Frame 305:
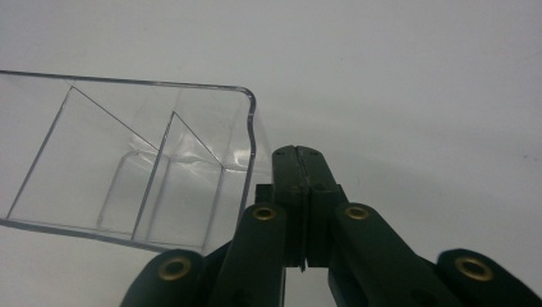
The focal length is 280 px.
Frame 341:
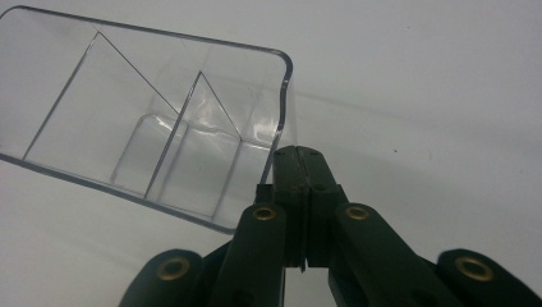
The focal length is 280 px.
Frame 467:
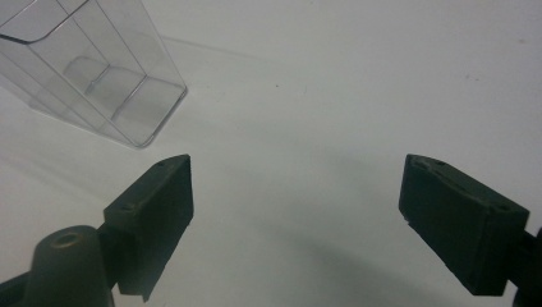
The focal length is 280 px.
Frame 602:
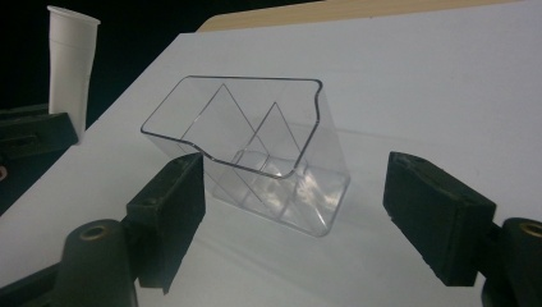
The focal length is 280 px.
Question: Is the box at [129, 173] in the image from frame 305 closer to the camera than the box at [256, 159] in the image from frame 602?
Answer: yes

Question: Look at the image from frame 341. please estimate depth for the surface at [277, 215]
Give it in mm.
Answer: approx. 72 mm

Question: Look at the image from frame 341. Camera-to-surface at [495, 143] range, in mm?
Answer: approx. 171 mm

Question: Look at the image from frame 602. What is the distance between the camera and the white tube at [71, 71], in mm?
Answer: approx. 176 mm

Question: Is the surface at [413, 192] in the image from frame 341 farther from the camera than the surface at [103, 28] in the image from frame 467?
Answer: yes

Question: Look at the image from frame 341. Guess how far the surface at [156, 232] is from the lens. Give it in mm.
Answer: approx. 182 mm

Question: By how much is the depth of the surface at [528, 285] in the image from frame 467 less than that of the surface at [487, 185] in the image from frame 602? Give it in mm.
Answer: 128 mm

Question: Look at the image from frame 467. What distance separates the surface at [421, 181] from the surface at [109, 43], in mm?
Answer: approx. 153 mm

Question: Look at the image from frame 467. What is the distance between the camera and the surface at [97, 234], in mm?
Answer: approx. 63 mm

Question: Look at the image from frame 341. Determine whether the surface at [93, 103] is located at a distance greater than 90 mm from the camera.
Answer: yes

